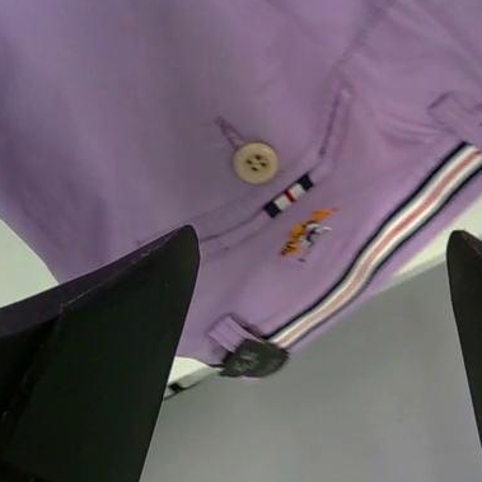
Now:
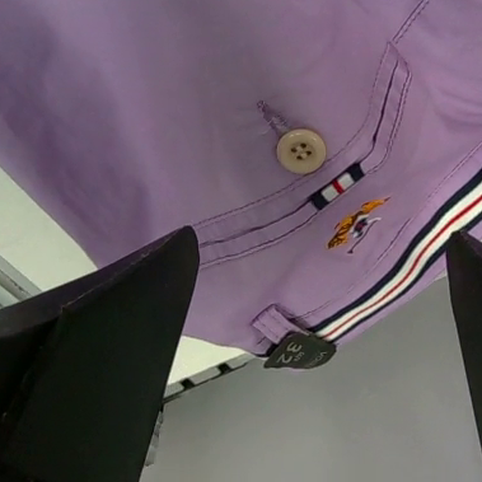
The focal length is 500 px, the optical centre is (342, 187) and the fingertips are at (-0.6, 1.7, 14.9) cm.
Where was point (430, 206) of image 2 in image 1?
[374, 217]
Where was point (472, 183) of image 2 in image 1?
[412, 196]
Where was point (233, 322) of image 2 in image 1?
[191, 331]
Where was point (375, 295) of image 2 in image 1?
[325, 302]
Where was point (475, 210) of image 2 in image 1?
[416, 221]
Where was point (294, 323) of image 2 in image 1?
[248, 331]
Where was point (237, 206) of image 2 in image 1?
[195, 216]
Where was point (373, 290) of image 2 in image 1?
[322, 297]
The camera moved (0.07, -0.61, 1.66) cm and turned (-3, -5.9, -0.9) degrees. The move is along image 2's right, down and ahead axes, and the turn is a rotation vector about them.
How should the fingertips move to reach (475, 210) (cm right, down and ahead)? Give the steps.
Match in image 1: (416, 221)
Lens distortion: small
Without the rotation = (416, 221) rotated by (3, 5.9, 0.9) degrees = (469, 197)
Shift in y = 197 - 210 = -13 px
Pixels from centre = 197 - 187 = 10 px
Depth = (focal length * move down - pixels from centre * move ahead) / shift = (500 * (-0.61) - 10 * 1.66) / (-13) = (-305 - 16.6) / (-13) = -321.6 / (-13) = 24.7 cm
Right of the camera = (x - centre x) * depth / focal length = (475 - 342) * 24.7 / 500 = 6.6 cm
Down from the camera = (y - centre y) * depth / focal length = (210 - 187) * 24.7 / 500 = 1.1 cm
Offset = (right, down, depth) - fingertips = (6.6, 1.1, 24.7) - (-0.6, 1.7, 14.9) = (7.2, -0.6, 9.8) cm
Would closing now pinch that exact spot? no
